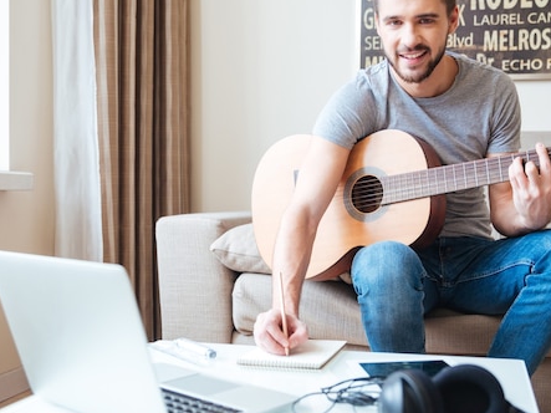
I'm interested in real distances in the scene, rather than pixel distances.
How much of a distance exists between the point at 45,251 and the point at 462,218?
4.43ft

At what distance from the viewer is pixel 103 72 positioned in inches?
91.2

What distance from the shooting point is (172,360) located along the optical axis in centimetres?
107

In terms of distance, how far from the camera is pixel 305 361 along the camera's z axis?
103cm

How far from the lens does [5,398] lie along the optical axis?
2140mm

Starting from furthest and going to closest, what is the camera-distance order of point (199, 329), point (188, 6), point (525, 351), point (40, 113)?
point (188, 6), point (40, 113), point (199, 329), point (525, 351)

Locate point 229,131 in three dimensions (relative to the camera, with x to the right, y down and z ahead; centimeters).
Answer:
(-18, -30, 291)

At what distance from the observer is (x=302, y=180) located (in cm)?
165

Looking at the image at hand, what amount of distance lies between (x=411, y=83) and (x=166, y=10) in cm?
131

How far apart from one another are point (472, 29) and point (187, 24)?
43.1 inches

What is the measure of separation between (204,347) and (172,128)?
1.68m

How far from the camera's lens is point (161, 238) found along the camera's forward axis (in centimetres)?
201

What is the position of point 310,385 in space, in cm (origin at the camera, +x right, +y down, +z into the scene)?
(4, 23, 94)

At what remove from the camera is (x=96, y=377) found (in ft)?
2.50

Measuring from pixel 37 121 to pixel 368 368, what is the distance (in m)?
1.64

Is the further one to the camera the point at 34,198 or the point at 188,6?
the point at 188,6

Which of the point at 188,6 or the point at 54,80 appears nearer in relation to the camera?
the point at 54,80

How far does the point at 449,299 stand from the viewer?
168cm

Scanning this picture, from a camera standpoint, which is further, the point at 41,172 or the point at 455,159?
the point at 41,172

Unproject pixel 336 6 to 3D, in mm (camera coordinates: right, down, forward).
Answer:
(233, -766, 2798)

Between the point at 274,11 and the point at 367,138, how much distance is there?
131cm

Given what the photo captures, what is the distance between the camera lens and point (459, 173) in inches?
62.0

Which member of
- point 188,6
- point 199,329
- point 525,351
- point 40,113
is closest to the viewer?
point 525,351
